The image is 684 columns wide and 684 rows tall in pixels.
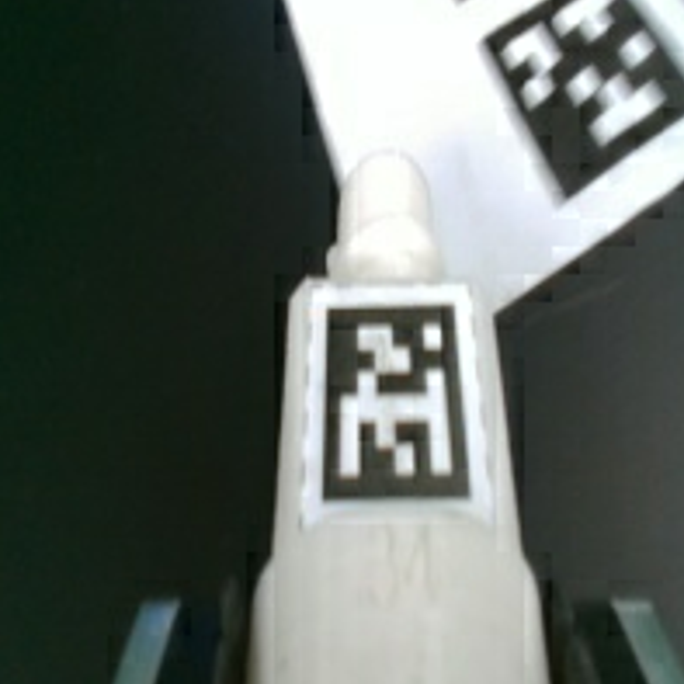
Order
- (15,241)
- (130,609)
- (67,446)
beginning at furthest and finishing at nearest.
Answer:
(15,241) > (67,446) > (130,609)

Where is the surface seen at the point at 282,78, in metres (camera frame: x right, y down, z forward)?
(-0.021, -0.052, 0.194)

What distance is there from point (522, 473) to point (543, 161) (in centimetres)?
6.0

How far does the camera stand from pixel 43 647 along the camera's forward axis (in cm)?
13.1

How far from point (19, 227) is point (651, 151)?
198 millimetres

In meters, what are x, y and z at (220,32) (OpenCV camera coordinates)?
(-0.046, -0.066, 0.211)

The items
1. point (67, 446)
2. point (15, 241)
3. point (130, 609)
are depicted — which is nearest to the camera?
point (130, 609)

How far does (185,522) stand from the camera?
0.136 m

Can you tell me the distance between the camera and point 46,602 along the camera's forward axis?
135 mm

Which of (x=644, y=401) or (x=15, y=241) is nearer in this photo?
(x=644, y=401)

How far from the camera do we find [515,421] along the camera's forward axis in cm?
13.0

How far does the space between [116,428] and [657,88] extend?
6.49 inches

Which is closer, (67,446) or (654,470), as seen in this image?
(654,470)

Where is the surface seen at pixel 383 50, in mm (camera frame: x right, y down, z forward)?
(15, -57, 191)

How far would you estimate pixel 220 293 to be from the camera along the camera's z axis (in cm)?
16.2

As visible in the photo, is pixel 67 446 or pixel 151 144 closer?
pixel 67 446

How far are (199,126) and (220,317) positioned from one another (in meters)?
0.053

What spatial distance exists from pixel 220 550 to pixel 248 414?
22 millimetres

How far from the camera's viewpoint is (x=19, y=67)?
22.4cm

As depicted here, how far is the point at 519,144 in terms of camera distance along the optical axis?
0.535 ft

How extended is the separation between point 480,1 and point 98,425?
0.145 metres

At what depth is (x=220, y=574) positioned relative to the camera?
129 mm

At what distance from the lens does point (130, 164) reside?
19.0 cm
